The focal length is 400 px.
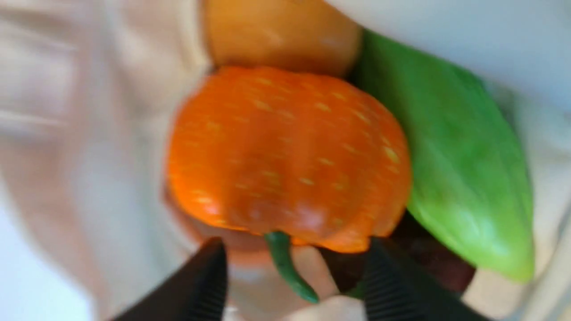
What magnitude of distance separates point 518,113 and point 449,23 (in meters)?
0.051

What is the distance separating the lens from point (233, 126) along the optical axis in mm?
132

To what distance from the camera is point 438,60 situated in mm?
148

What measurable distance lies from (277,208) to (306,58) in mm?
57

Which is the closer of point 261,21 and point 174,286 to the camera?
point 174,286

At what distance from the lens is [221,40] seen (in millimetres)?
152

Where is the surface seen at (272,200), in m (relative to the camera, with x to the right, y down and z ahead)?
(-0.005, 0.011, 0.129)

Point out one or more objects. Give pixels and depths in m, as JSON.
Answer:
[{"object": "gourd", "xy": [455, 178], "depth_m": 0.151}, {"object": "pumpkin", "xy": [285, 156], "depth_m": 0.129}]

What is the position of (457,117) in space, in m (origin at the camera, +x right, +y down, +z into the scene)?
(0.062, -0.018, 0.148)

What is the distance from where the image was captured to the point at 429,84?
0.149 m

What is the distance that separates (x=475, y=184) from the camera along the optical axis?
0.493ft

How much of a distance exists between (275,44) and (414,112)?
57mm

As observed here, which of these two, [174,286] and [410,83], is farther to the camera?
[410,83]

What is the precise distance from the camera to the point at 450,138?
149mm

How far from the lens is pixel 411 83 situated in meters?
0.150

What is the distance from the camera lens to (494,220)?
0.499 feet

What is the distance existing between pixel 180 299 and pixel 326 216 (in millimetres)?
61
